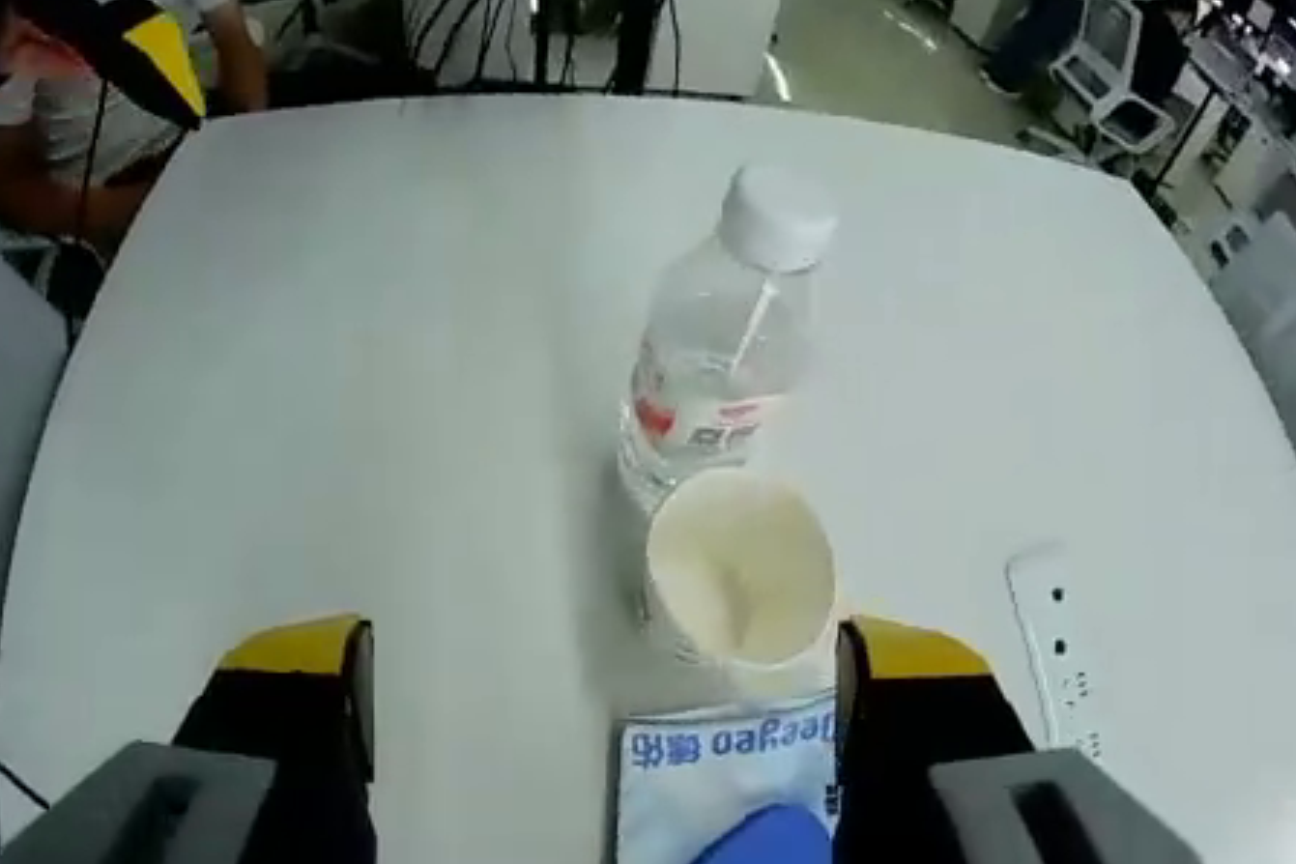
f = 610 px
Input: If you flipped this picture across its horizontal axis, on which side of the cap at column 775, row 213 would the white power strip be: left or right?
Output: right
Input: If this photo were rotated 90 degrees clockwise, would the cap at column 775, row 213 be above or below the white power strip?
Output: above
